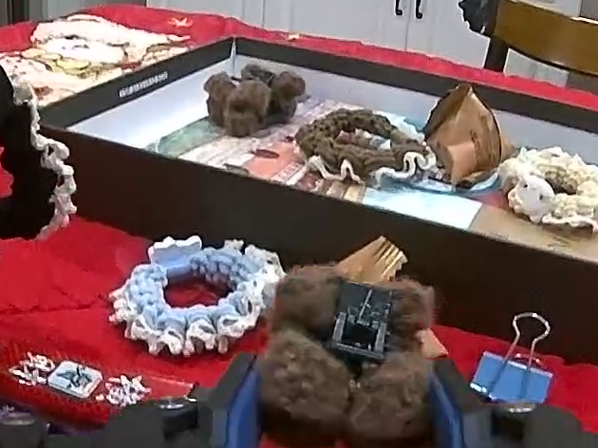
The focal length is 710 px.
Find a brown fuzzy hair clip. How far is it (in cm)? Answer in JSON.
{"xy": [252, 102], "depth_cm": 40.9}
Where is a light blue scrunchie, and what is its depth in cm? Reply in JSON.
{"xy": [247, 272], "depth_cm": 26.5}
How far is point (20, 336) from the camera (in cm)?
23.3
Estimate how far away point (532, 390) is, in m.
0.23
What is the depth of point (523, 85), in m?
0.61
